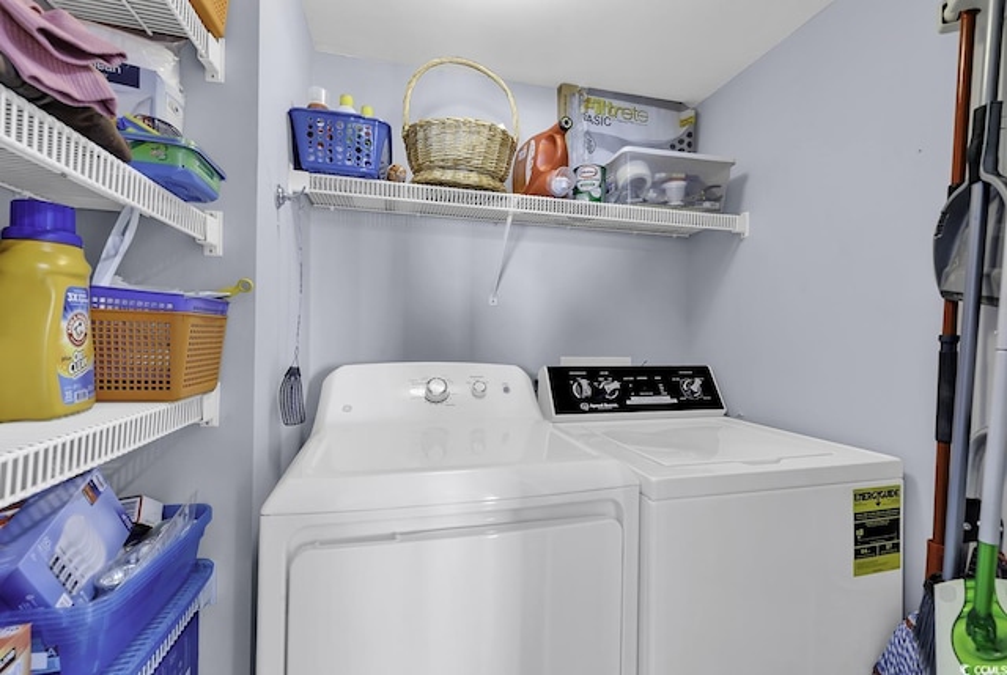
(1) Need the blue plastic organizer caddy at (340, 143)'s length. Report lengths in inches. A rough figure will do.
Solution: 11
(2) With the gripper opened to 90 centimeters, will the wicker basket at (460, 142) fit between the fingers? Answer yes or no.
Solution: yes
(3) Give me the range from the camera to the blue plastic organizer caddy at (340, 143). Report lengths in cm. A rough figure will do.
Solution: 151
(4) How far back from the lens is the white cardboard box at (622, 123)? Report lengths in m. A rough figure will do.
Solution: 2.12
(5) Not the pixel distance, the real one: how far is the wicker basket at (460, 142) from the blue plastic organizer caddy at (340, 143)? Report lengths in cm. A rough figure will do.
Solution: 32
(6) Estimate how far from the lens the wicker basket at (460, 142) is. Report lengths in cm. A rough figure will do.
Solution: 158
